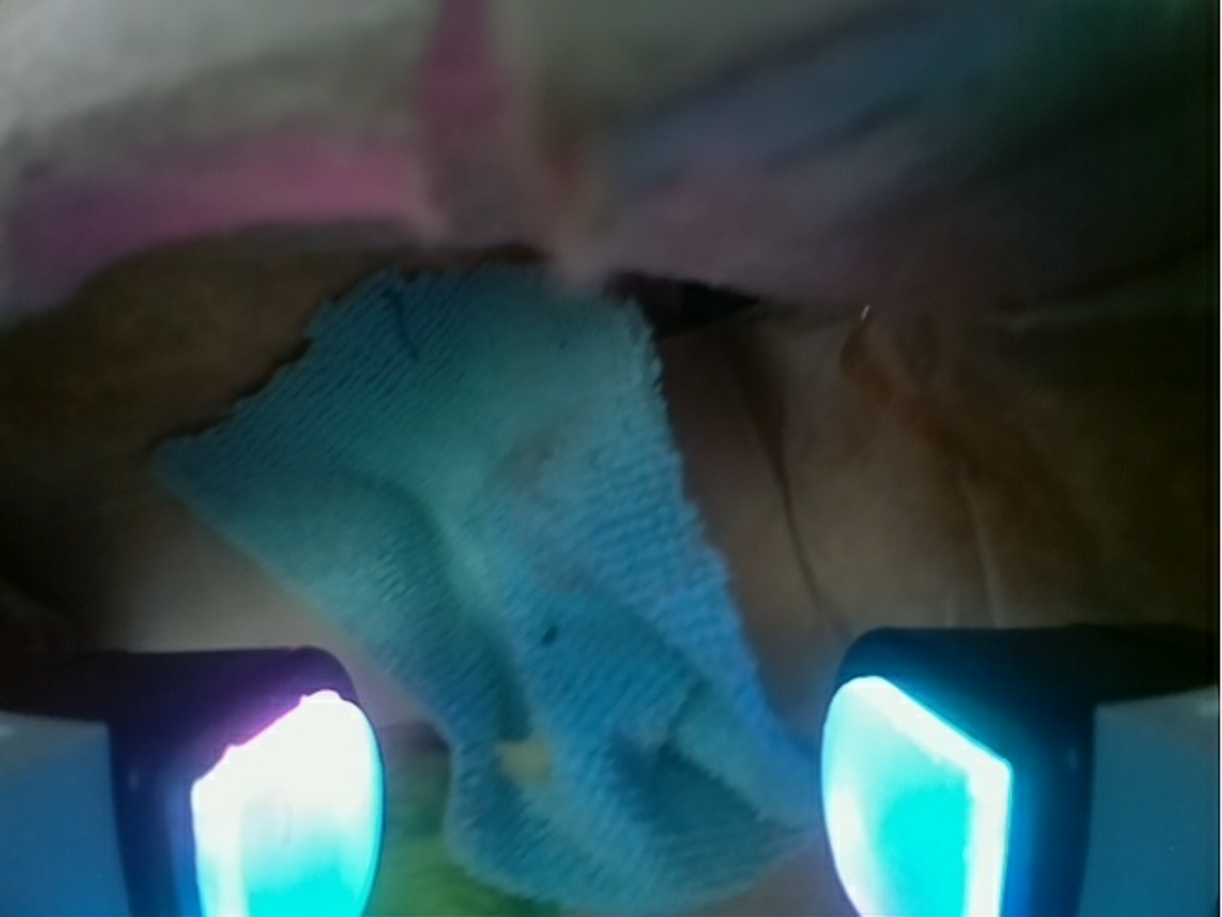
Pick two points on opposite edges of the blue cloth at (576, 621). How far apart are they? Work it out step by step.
Actual span ≈ 12.0 cm
Edges: (330, 305), (766, 866)
Span in pixels = √((766 - 330)² + (866 - 305)²) = 711 px
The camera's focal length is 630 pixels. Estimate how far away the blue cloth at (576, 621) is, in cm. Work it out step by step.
Distance from the camera = focal length · actual span / span in pixels = 630 · 12.0 / 711 = 10.6 cm
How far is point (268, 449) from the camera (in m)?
0.119
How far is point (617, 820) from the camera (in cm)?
8.6
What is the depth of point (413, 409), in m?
0.116
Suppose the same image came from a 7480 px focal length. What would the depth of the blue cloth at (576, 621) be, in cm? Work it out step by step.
Distance from the camera = focal length · actual span / span in pixels = 7480 · 12.0 / 711 = 126.2 cm
